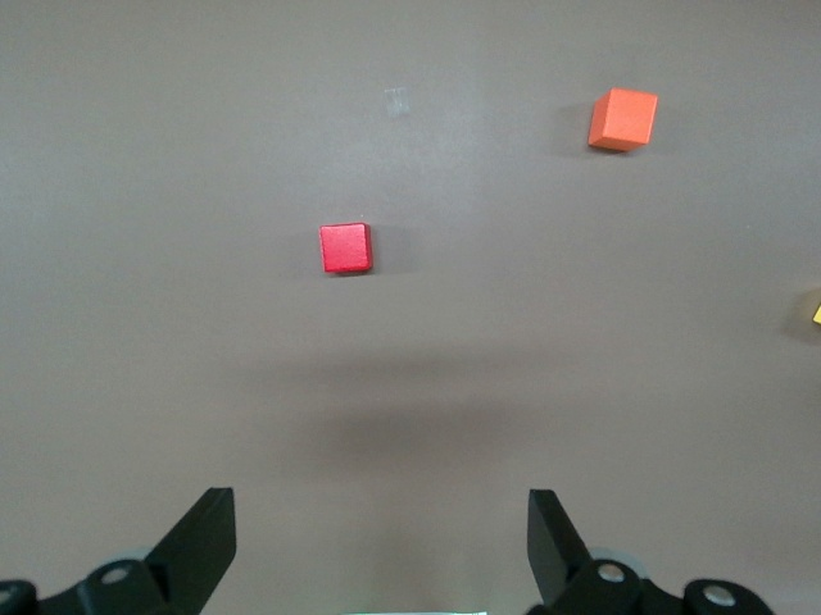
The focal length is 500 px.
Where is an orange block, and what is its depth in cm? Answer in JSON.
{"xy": [621, 118], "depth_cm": 51.0}
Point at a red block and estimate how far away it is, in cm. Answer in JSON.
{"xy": [345, 247], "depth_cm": 53.2}
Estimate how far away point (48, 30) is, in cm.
53.4
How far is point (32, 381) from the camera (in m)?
0.596
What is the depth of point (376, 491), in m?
0.617
